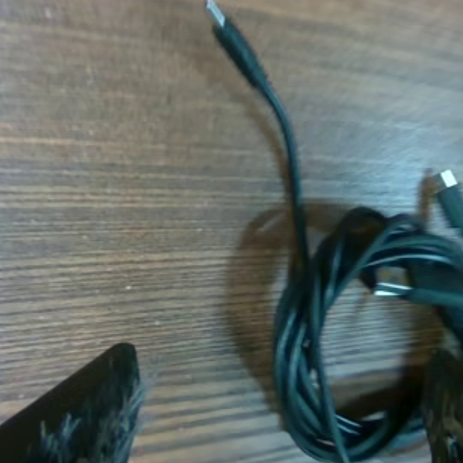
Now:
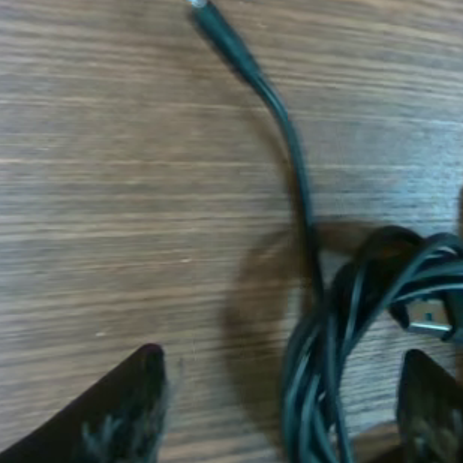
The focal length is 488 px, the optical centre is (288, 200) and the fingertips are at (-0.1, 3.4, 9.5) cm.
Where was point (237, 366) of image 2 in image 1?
[236, 320]
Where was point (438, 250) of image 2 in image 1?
[400, 228]
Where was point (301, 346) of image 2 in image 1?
[290, 304]
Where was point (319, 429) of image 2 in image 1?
[304, 374]
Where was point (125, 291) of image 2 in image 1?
[149, 253]
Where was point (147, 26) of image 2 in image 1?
[177, 37]
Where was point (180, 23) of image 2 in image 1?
[204, 36]
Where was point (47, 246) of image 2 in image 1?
[89, 212]
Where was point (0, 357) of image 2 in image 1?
[50, 302]
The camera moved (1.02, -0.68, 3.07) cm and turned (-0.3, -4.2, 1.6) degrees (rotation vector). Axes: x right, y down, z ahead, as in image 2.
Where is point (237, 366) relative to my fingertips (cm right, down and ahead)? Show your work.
In image 1: (236, 320)
Lens distortion: small
With the camera's turn undone = (236, 320) rotated by (0.3, 4.2, -1.6) degrees = (275, 318)
Shift in y = 318 - 366 = -48 px
Pixels from centre = 318 - 200 = 118 px
Depth = (focal length × move down - pixels from centre × move ahead) / shift = (488 × (-0.68) - 118 × 3.07) / (-48) = (-331.84 - 362.26) / (-48) = -694.1 / (-48) = 14.5 cm
Right of the camera = (x - centre x) × depth / focal length = (237 - 288) × 14.5 / 488 = -1.5 cm
Down from the camera = (y - centre y) × depth / focal length = (366 - 200) × 14.5 / 488 = 4.9 cm
Offset = (right, down, depth) - fingertips = (-1.5, 4.9, 14.5) - (-0.1, 3.4, 9.5) = (-1.4, 1.5, 5.0) cm
Between the fingers? no
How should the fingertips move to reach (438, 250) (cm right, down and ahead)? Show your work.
In image 1: (400, 228)
Lens distortion: small
With the camera's turn undone = (400, 228) rotated by (0.3, 4.2, -1.6) degrees = (439, 222)
Shift in y = 222 - 250 = -28 px
Pixels from centre = 222 - 200 = 22 px
Depth = (focal length × move down - pixels from centre × move ahead) / shift = (488 × (-0.68) - 22 × 3.07) / (-28) = (-331.84 - 67.54) / (-28) = -399.38 / (-28) = 14.3 cm
Right of the camera = (x - centre x) × depth / focal length = (438 - 288) × 14.3 / 488 = 4.4 cm
Down from the camera = (y - centre y) × depth / focal length = (250 - 200) × 14.3 / 488 = 1.5 cm
Offset = (right, down, depth) - fingertips = (4.4, 1.5, 14.3) - (-0.1, 3.4, 9.5) = (4.5, -1.9, 4.8) cm
Between the fingers? no
